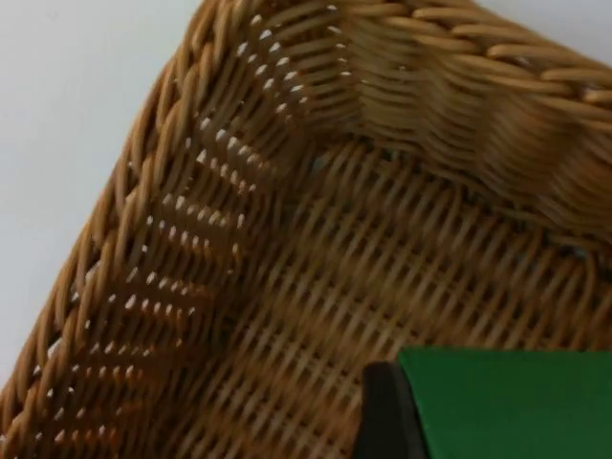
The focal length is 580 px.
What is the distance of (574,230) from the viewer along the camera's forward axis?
0.184 metres

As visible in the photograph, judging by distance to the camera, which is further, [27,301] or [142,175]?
[27,301]

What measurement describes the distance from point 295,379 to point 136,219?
0.268 ft

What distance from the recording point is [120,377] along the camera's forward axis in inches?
7.56

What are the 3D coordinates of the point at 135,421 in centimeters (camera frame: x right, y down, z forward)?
(-5.9, 6.1, 20.6)

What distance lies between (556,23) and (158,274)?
15.8 centimetres

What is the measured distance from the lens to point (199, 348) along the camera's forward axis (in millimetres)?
211

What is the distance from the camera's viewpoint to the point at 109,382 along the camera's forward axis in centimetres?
18.8

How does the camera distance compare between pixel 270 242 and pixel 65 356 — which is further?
pixel 270 242

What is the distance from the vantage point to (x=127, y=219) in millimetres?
163

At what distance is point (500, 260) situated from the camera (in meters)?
0.193

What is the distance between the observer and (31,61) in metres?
0.247

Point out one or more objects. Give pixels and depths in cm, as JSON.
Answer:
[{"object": "woven wicker basket", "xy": [239, 240], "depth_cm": 20.3}]

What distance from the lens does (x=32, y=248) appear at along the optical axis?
0.797 ft

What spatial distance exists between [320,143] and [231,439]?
0.110 metres

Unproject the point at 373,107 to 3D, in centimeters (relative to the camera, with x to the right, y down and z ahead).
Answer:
(2.2, -4.4, 18.7)

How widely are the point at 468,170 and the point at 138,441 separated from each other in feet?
0.491

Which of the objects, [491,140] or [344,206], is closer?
[491,140]
